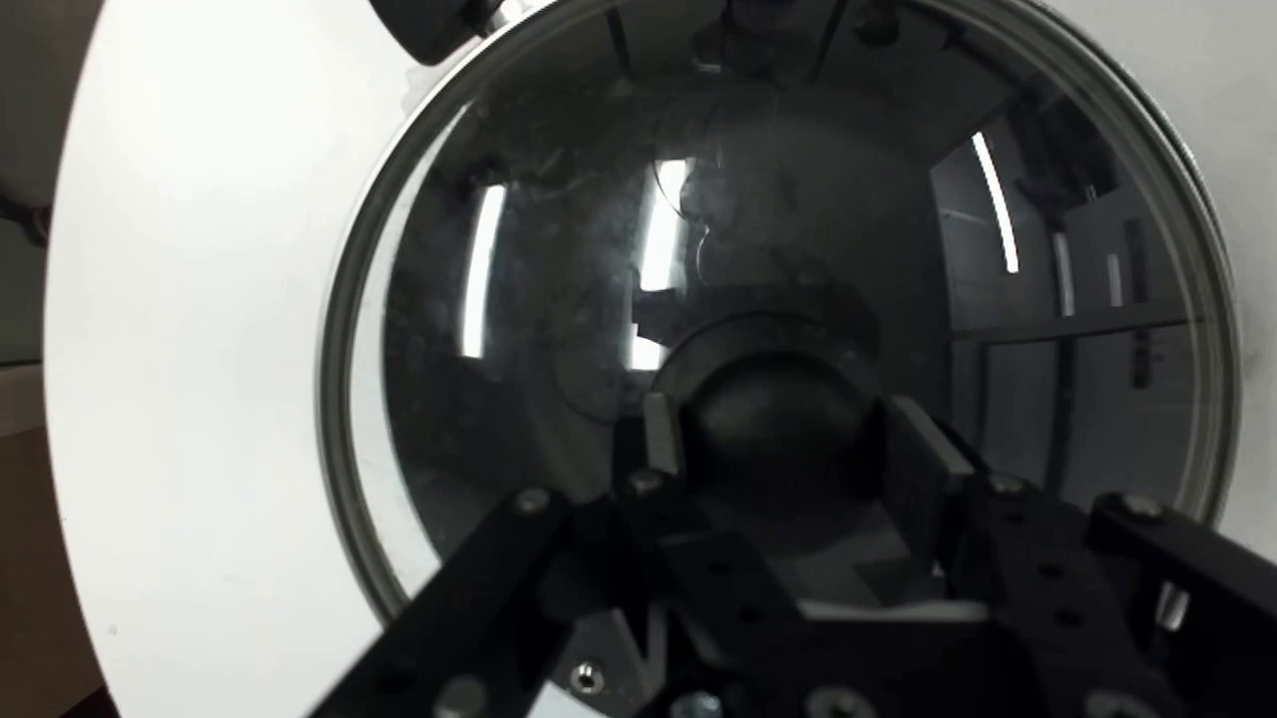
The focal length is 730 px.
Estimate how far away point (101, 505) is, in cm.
39.0
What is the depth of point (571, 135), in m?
0.21
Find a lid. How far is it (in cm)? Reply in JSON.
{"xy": [866, 185], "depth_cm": 20.2}
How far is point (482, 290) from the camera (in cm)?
21.3
